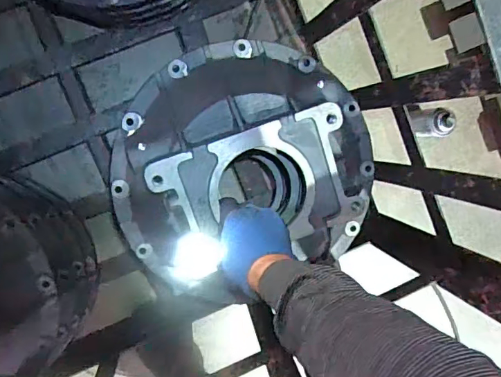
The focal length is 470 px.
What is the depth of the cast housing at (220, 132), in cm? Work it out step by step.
Edge pixels: (108, 170), (374, 170)
Physical size ≈ 36.7 cm
Apparent size = 374 − 108 = 266 px
Depth = focal length × physical size / apparent size = 470 × 36.7 / 266 = 64.8 cm
